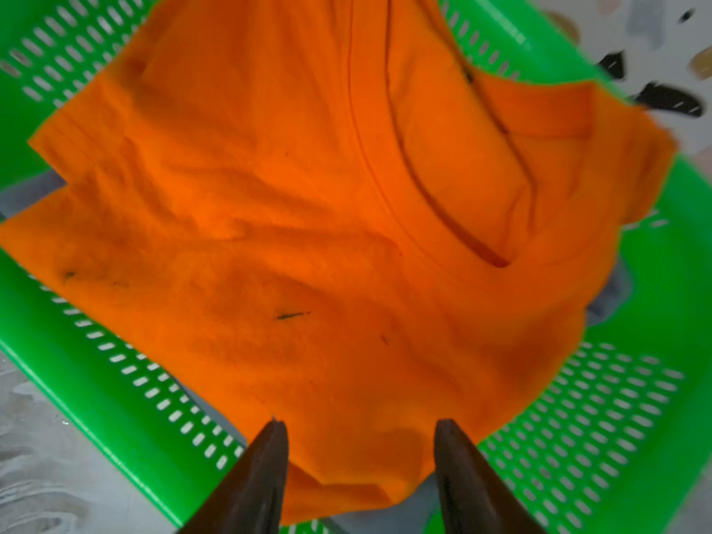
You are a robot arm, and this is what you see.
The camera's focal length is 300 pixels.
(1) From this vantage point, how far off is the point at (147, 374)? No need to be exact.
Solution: 14 cm
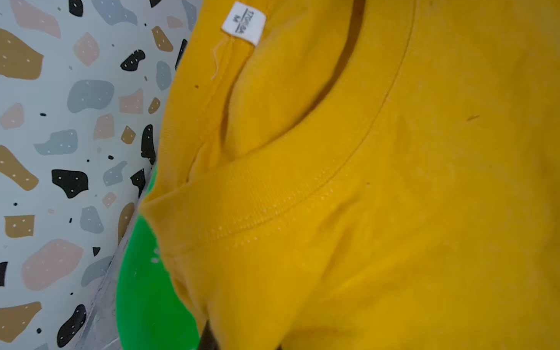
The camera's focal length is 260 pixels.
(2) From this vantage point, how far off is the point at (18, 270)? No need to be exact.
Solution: 23 cm
